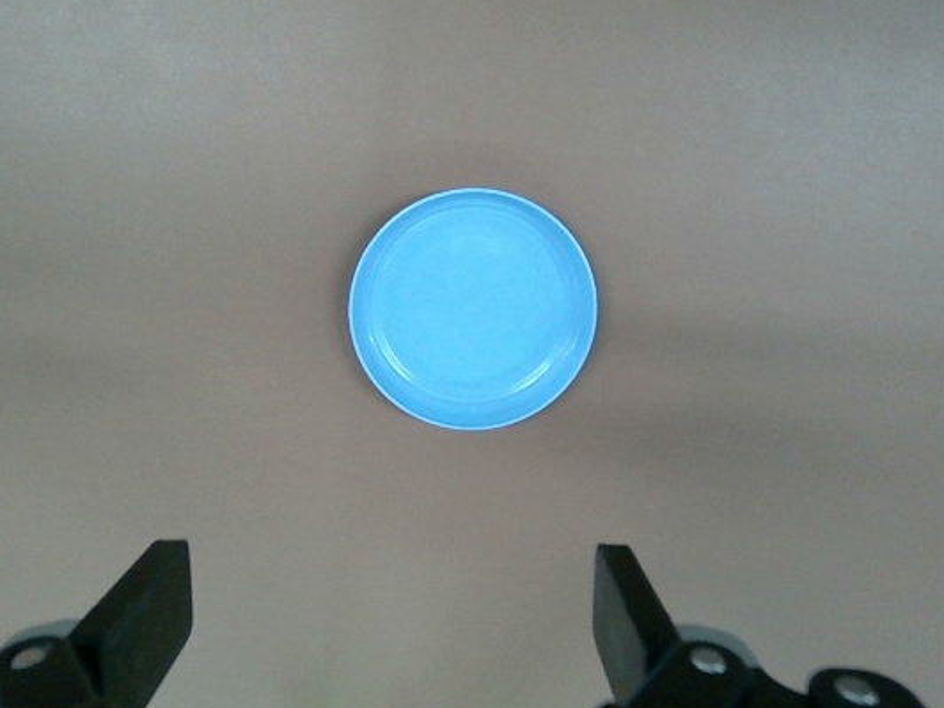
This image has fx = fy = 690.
The plate @ (472,293) has a width of 19.8 cm.
